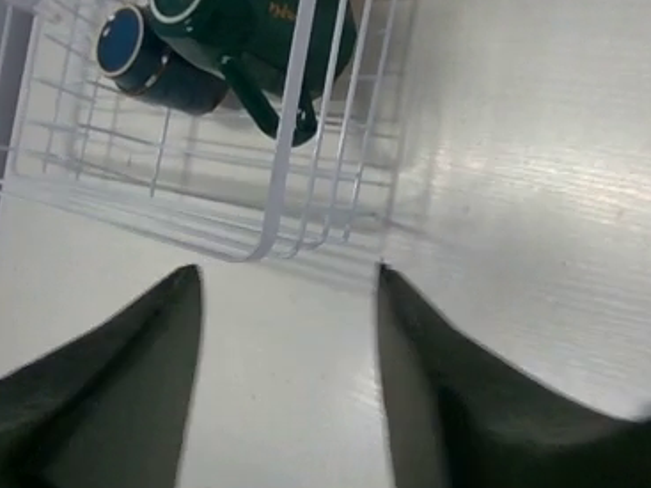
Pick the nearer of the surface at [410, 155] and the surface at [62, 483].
surface at [62, 483]
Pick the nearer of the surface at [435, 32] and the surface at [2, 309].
surface at [435, 32]
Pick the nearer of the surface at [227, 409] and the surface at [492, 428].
surface at [492, 428]
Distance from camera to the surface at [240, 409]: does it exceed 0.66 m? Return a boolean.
false
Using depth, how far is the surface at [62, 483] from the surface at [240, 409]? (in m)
0.441
